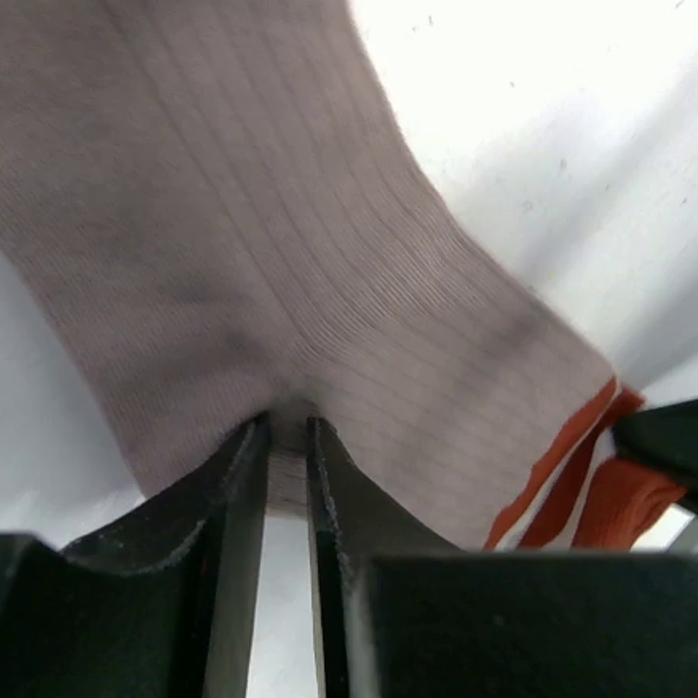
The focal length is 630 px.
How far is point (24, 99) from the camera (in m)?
0.107
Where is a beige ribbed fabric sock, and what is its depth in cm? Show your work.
Position in the image: (174, 142)
Endpoints: (58, 332), (377, 86)
Span in pixels = √((377 - 58)² + (332 - 86)²) = 403 px
Actual span ≈ 8.4 cm
Distance = focal length × actual span / span in pixels = 630 × 8.4 / 403 = 13.1 cm
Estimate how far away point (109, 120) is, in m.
0.114
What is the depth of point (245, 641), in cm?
11.6
